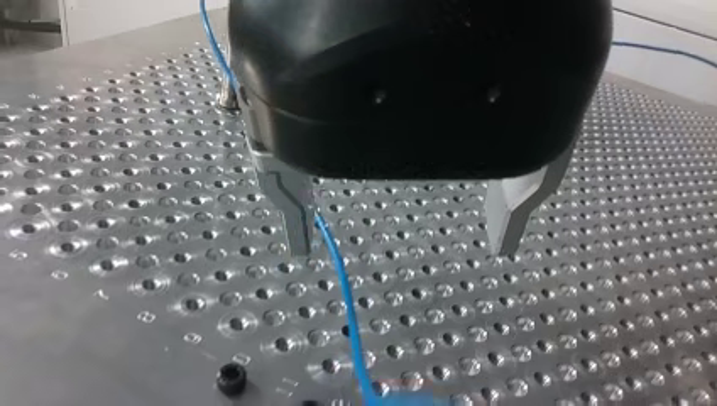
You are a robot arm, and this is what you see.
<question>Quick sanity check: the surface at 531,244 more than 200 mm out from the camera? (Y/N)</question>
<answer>Y</answer>
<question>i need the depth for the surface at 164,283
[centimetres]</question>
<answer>21.1</answer>
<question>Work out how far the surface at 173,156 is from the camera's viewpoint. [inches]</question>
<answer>11.4</answer>
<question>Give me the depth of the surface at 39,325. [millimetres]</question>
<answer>182</answer>
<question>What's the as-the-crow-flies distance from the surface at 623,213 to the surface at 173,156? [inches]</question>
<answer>11.6</answer>
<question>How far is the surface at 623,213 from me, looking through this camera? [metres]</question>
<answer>0.357</answer>
